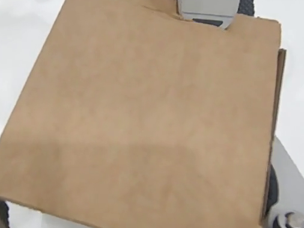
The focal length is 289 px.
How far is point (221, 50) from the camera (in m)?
0.10
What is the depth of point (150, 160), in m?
0.09
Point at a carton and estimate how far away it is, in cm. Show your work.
Pixel: (148, 137)
Edge pixels: (24, 85), (270, 149)
Size in pixels = sqrt((270 - 24)^2 + (149 - 85)^2) = 254 px
Physical size ≈ 8.2 cm
Distance from the camera = focal length * physical size / size in pixels = 289 * 8.2 / 254 = 9.3 cm
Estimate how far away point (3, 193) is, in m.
0.08
